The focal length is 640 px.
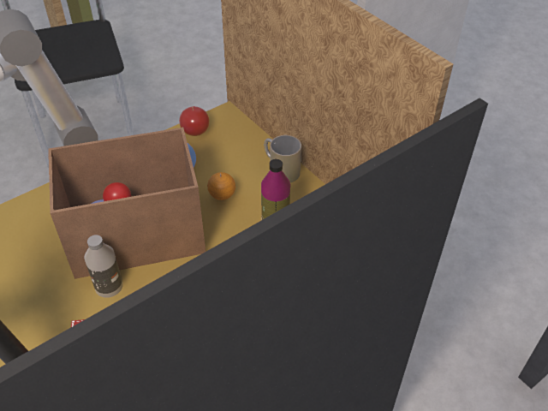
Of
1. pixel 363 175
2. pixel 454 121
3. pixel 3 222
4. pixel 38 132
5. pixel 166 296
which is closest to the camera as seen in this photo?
pixel 166 296

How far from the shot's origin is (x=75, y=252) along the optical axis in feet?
4.55

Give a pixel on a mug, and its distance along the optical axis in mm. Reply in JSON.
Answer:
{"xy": [286, 148], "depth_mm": 1674}

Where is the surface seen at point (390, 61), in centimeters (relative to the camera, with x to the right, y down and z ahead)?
(22.7, -28.1, 124.1)

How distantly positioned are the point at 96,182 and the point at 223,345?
2.134 feet

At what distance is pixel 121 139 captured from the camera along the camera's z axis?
1446mm

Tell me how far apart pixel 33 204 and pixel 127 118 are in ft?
4.34

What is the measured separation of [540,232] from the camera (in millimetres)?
2672

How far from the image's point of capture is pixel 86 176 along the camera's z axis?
58.94 inches

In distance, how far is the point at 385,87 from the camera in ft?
4.23

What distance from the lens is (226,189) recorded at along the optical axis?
157.6 centimetres

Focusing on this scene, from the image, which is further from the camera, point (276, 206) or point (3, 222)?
point (3, 222)

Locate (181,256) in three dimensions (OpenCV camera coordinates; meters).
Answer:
(-0.214, 0.118, 1.488)

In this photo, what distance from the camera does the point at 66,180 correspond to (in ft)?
4.89

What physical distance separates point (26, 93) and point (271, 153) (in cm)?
145.3

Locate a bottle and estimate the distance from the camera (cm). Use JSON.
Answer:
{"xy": [274, 189], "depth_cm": 142.1}

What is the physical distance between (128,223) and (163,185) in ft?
0.77

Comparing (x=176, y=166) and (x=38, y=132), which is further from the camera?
(x=38, y=132)

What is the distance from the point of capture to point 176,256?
4.865ft
